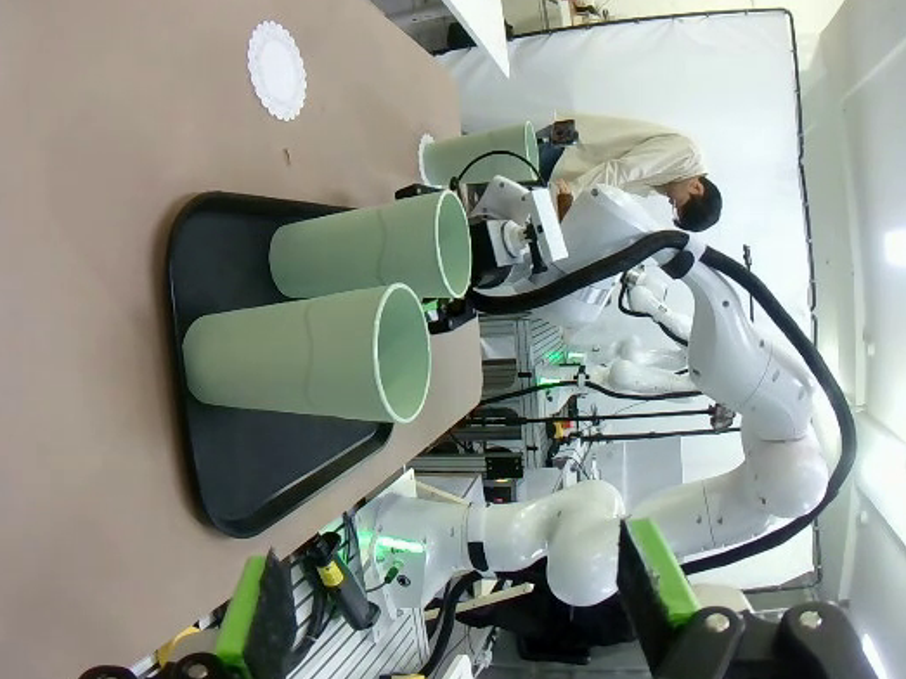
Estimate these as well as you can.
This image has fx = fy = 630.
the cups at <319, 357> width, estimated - 7 cm
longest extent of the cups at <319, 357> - 17 cm
